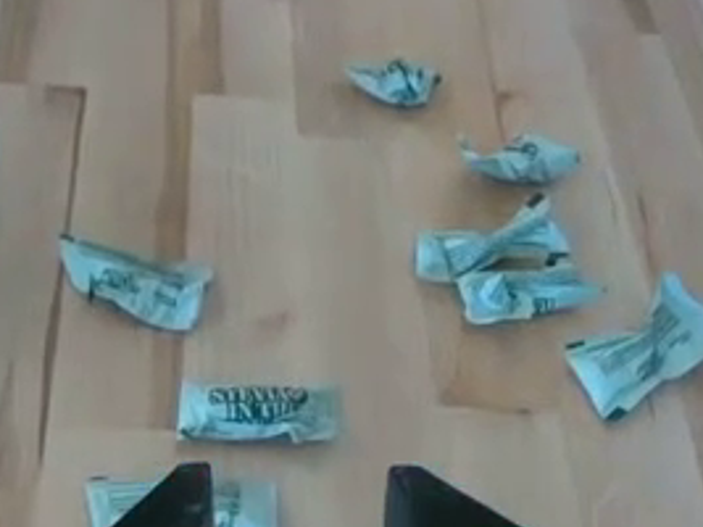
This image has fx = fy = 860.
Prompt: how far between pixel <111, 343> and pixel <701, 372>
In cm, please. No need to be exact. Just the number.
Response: 21

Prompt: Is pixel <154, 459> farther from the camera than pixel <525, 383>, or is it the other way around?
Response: pixel <525, 383>

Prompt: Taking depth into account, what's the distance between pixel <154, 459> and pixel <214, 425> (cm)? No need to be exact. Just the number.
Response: 2

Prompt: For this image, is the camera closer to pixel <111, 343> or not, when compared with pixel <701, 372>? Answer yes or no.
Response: Yes

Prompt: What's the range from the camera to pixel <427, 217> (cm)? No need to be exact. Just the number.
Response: 34

